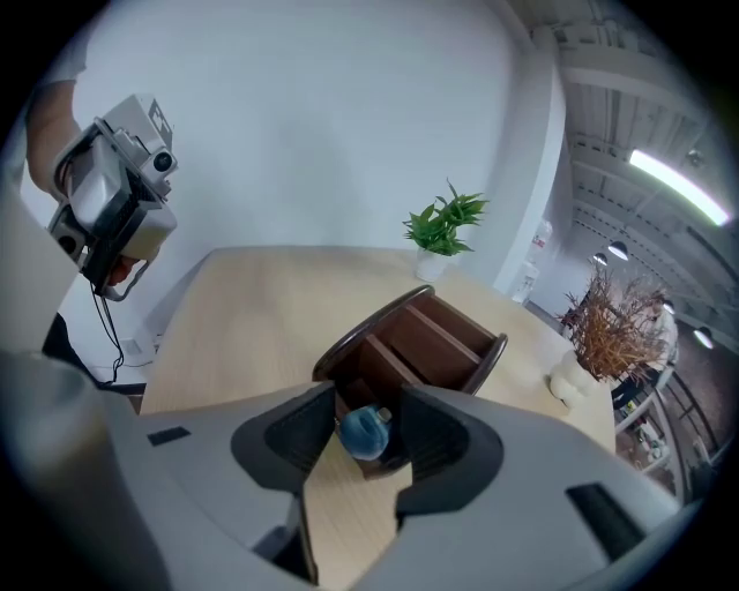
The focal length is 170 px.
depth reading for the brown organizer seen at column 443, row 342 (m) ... 0.131
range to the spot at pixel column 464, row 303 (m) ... 0.429
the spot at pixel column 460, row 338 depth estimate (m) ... 0.150
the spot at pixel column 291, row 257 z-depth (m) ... 0.469
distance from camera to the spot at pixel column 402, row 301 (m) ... 0.153
